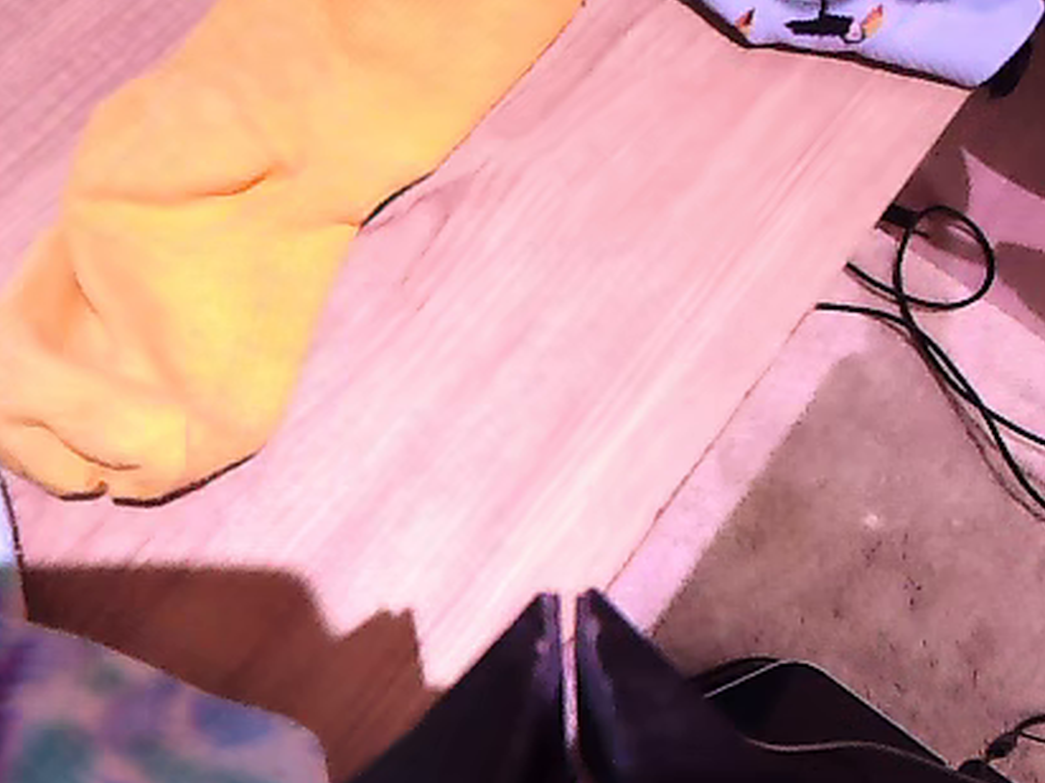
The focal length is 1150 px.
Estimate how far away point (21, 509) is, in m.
0.25
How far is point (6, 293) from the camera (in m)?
0.26
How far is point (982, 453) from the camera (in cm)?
120.3
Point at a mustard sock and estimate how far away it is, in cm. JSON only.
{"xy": [130, 369], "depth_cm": 25.2}
